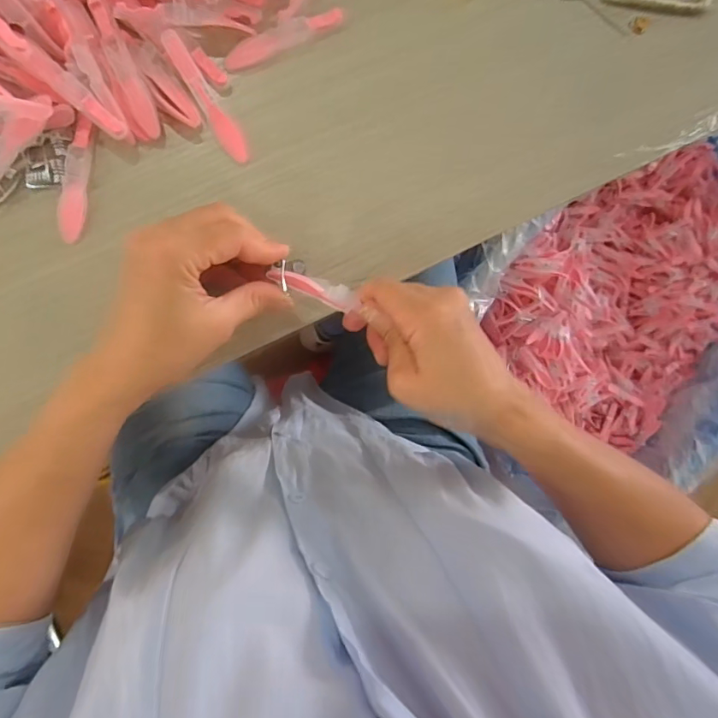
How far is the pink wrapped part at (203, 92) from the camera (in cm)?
29.0
